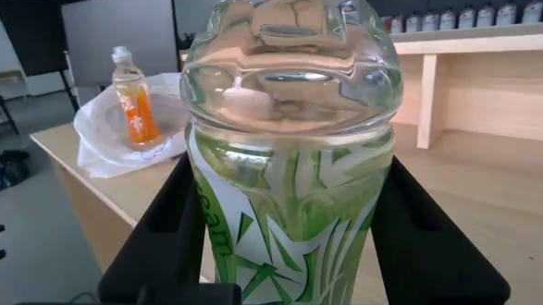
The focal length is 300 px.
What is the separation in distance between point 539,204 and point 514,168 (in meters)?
0.09

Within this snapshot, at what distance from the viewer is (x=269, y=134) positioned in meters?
0.08

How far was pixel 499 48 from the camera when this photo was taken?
397 millimetres

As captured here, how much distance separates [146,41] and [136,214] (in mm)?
737

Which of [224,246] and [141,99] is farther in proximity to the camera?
[141,99]

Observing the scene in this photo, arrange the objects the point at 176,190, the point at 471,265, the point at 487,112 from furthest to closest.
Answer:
the point at 487,112, the point at 176,190, the point at 471,265

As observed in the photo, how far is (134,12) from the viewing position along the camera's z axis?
1.00 m

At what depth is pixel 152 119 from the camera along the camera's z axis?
0.67 meters

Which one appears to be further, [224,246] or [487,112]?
[487,112]

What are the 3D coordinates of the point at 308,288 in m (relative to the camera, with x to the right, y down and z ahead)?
(0.012, 0.044, 0.098)

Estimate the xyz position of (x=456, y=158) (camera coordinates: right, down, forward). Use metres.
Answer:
(0.286, 0.009, 0.480)

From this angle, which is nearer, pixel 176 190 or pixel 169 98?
pixel 176 190

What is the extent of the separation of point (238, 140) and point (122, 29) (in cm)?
117.5

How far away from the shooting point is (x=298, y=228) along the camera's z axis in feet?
0.28

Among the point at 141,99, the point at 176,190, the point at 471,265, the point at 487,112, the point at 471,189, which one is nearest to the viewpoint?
the point at 471,265

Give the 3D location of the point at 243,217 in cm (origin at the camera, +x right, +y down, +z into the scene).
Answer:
(-0.8, 1.8, 8.7)

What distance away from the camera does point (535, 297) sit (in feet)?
0.85

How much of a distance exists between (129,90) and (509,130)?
2.288ft

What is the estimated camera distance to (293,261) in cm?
9.1

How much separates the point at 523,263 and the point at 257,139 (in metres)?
0.34

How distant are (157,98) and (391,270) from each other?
0.71m

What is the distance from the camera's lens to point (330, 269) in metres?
0.10

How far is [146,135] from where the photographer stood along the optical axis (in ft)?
2.18
